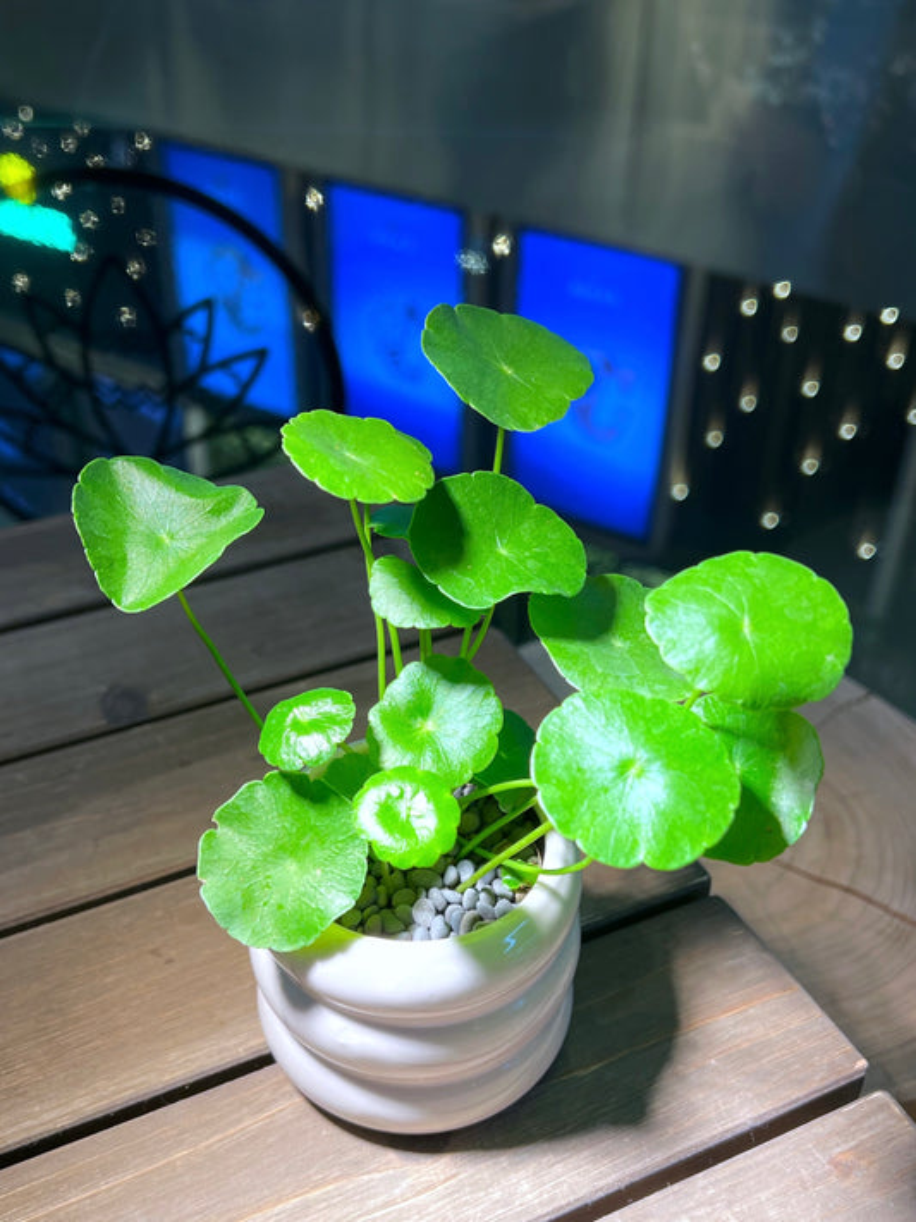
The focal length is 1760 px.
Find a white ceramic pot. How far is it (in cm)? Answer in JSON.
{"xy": [427, 1013], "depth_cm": 50.9}
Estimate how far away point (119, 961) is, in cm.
61.8
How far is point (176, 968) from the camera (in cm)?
61.7
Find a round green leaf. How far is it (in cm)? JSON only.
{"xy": [635, 779], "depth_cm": 47.5}
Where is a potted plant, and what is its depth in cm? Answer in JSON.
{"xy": [452, 774], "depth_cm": 51.0}
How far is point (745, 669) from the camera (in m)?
0.467
